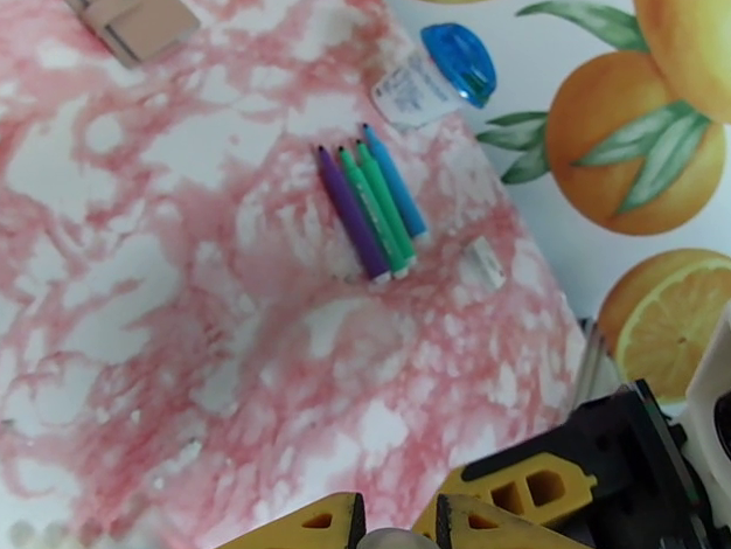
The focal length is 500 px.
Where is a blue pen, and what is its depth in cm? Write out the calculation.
Location: (404, 200)
Edges: (364, 123), (422, 239)
Size in the image = √((422 - 364)² + (239 - 123)²) = 130 px
Actual size ≈ 12.2 cm
Depth = focal length × actual size / size in the image = 500 × 12.2 / 130 = 46.9 cm
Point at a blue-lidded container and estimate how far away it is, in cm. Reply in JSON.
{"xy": [448, 74], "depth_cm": 43.0}
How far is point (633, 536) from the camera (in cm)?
11.1
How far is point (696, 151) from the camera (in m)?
0.57
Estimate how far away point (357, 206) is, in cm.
39.9
